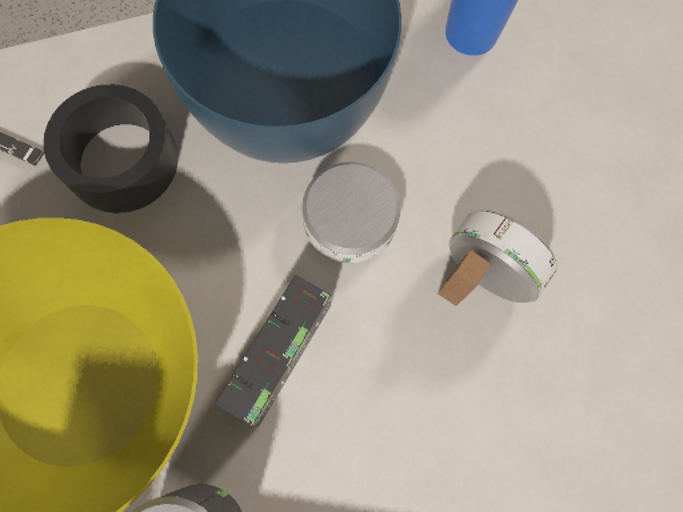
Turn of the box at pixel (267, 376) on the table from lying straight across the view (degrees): 60
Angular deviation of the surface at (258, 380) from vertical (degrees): 90
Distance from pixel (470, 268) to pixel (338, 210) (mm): 125
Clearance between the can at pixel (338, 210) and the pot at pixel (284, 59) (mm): 17
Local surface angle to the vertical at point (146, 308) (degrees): 35
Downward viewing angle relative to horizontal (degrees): 74
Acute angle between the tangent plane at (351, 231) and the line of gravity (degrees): 90
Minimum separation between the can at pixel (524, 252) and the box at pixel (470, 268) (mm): 5
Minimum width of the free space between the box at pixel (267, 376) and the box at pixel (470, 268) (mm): 95
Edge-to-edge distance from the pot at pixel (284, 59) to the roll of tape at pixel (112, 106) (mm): 21
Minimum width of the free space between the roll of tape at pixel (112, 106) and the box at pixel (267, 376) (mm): 152
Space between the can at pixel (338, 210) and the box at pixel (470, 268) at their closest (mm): 60
